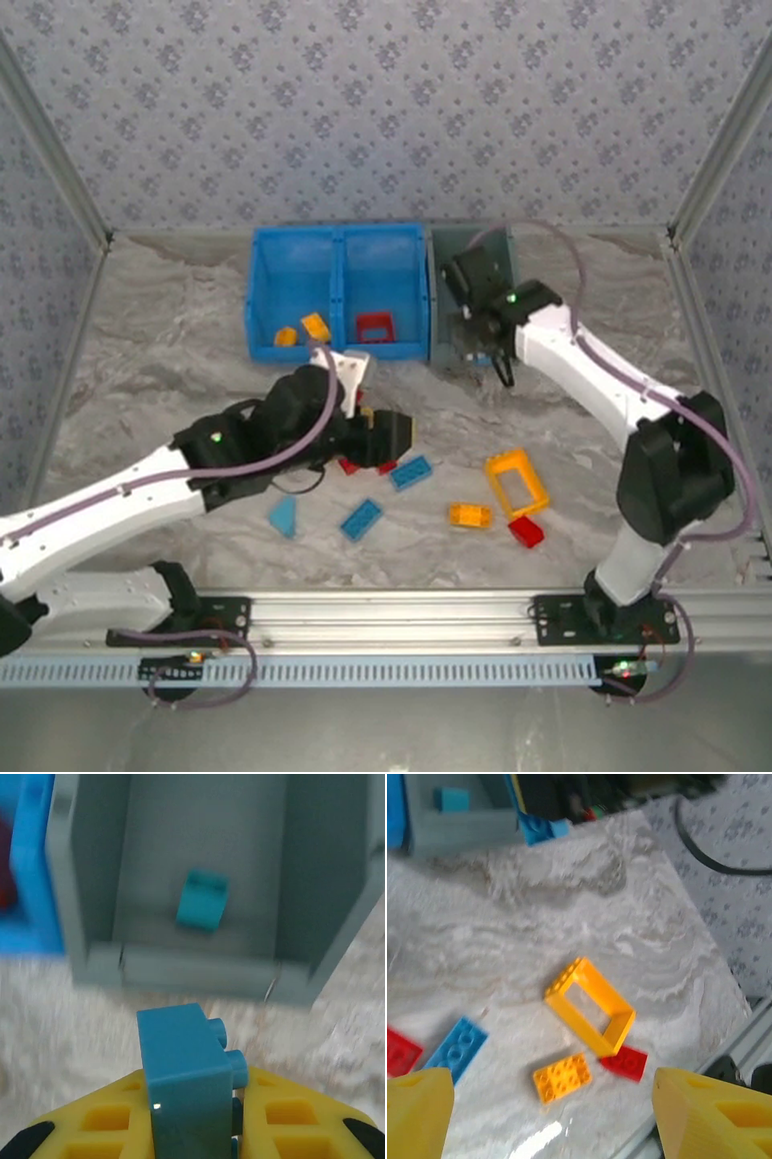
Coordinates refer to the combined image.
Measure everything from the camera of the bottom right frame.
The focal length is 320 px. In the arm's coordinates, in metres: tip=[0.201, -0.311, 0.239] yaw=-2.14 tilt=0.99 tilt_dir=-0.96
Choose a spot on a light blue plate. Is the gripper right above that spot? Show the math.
Light blue plate: at (457, 1049)
Where the gripper would land: (425, 1103)
Offset right in the image ≈ 0.016 m
Offset up in the image ≈ 0.044 m
Image right, in the arm's axes = (cos(yaw), sin(yaw)) = (cos(-2.14), sin(-2.14)) = (-0.539, -0.842)
Image up, in the arm's axes = (-sin(yaw), cos(yaw)) = (0.842, -0.539)
Move = offset right × image right + offset up × image up = 0.016 × (-0.539, -0.842) + 0.044 × (0.842, -0.539) = (0.028, -0.037) m
Goal = tip + move = (0.201, -0.311) + (0.028, -0.037) = (0.229, -0.348) m
Distance to move = √(0.028² + (-0.037)²) = 0.046 m
Lined up (within 0.02 m)? 0.046 ≥ 0.02, so no
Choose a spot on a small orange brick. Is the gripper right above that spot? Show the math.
Small orange brick: at (563, 1077)
Where the gripper would land: (425, 1103)
Offset right in the image ≈ 0.127 m
Offset up in the image ≈ 0.026 m
Image right, in the arm's axes = (cos(yaw), sin(yaw)) = (cos(-2.14), sin(-2.14)) = (-0.539, -0.842)
Image up, in the arm's axes = (-sin(yaw), cos(yaw)) = (0.842, -0.539)
Move = offset right × image right + offset up × image up = 0.127 × (-0.539, -0.842) + 0.026 × (0.842, -0.539) = (-0.047, -0.121) m
Goal = tip + move = (0.201, -0.311) + (-0.047, -0.121) = (0.154, -0.432) m
Distance to move = √((-0.047)² + (-0.121)²) = 0.130 m
Lined up (within 0.02 m)? 0.130 ≥ 0.02, so no
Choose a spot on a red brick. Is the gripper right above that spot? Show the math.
Red brick: at (623, 1061)
Where the gripper would land: (425, 1103)
Offset right in the image ≈ 0.208 m
Offset up in the image ≈ 0.048 m
Image right, in the arm's axes = (cos(yaw), sin(yaw)) = (cos(-2.14), sin(-2.14)) = (-0.539, -0.842)
Image up, in the arm's axes = (-sin(yaw), cos(yaw)) = (0.842, -0.539)
Move = offset right × image right + offset up × image up = 0.208 × (-0.539, -0.842) + 0.048 × (0.842, -0.539) = (-0.072, -0.201) m
Goal = tip + move = (0.201, -0.311) + (-0.072, -0.201) = (0.129, -0.512) m
Distance to move = √((-0.072)² + (-0.201)²) = 0.214 m
Lined up (within 0.02 m)? 0.214 ≥ 0.02, so no
